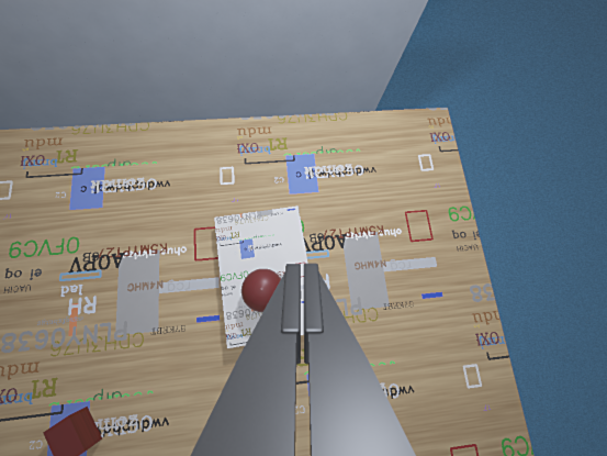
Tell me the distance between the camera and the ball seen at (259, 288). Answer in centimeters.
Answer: Around 41.1 cm.
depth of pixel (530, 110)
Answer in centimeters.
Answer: Around 146.5 cm.
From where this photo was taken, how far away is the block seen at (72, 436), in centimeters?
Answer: Around 39.8 cm.
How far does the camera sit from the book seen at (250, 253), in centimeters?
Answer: Around 47.7 cm.
